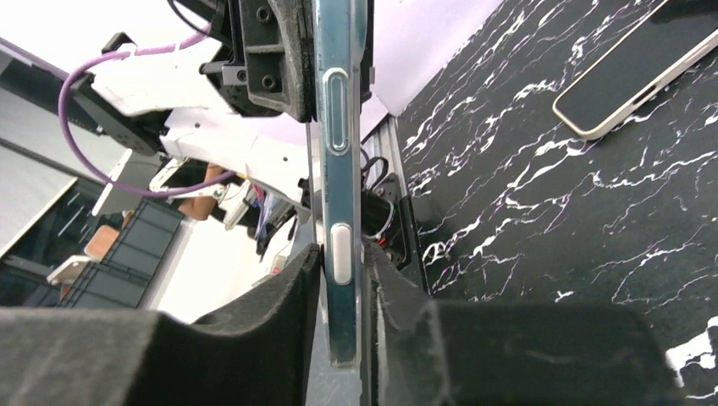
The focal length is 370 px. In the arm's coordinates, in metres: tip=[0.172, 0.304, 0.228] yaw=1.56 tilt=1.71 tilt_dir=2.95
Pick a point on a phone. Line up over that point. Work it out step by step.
Phone: pixel (671, 38)
Spot straight below the gripper: (609, 396)
Error right in the image ~ 0.194 m
Error up in the image ~ 0.213 m
Image right, in the arm's axes = (cos(yaw), sin(yaw)) = (cos(1.56), sin(1.56)) = (0.011, 1.000)
Image up, in the arm's axes = (-sin(yaw), cos(yaw)) = (-1.000, 0.011)
Move = error right * image right + error up * image up = 0.194 * (0.011, 1.000) + 0.213 * (-1.000, 0.011) = (-0.211, 0.196) m
Goal = tip + move = (0.172, 0.304) + (-0.211, 0.196) = (-0.039, 0.500) m
Length of the move = sqrt((-0.211)**2 + 0.196**2) = 0.288 m
Lined up to begin with (within 0.02 m)? 0.288 >= 0.02, so no
